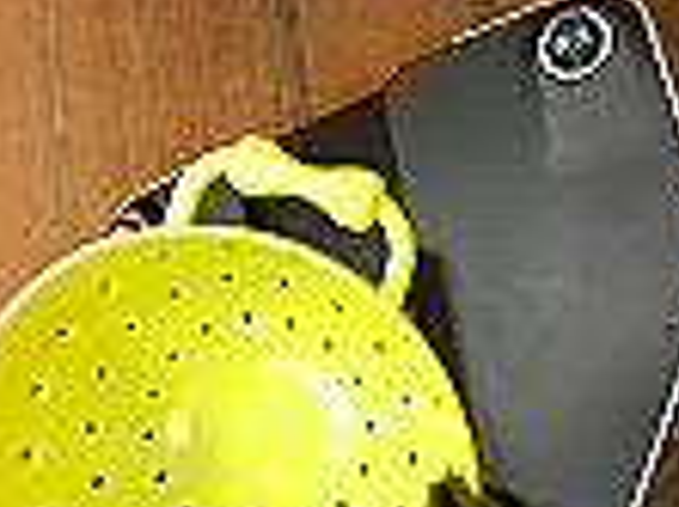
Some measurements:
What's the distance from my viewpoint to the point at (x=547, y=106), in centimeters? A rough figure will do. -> 42 centimeters
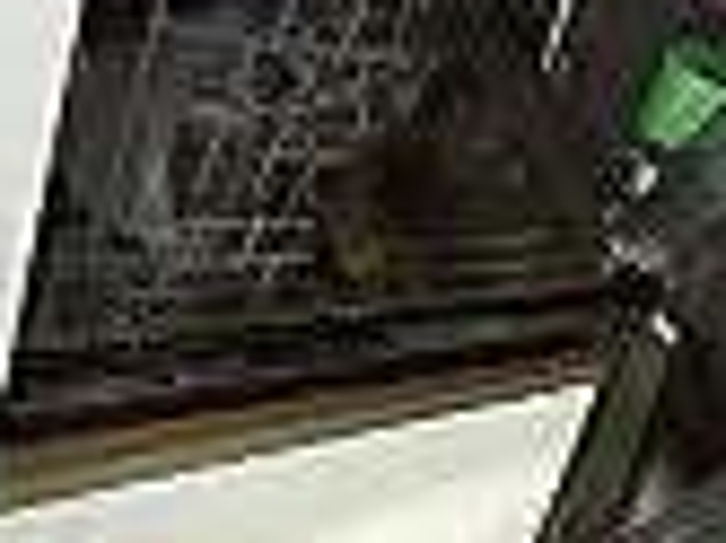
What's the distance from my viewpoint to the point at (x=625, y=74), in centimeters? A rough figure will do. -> 77 centimeters
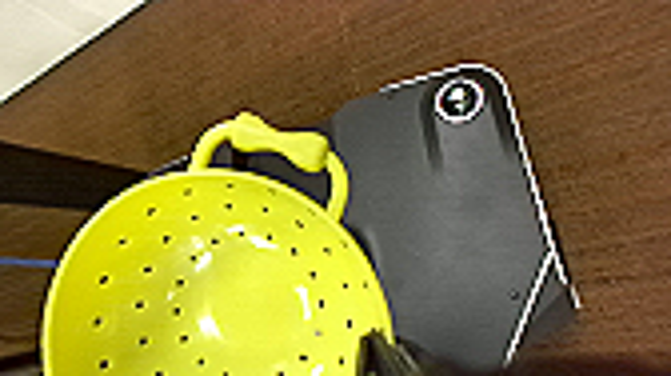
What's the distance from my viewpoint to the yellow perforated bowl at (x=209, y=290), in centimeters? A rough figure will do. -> 15 centimeters
